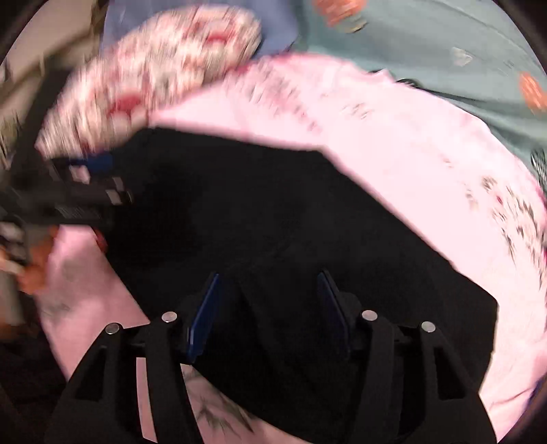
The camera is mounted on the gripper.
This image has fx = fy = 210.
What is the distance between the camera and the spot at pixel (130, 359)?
5.3 cm
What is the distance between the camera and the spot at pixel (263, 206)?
19.4 cm
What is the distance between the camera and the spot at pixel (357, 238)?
17.4 cm
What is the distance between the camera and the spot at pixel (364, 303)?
14.2 cm
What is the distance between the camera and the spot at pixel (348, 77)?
34.2 cm
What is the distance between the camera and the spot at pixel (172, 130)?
27.4 cm
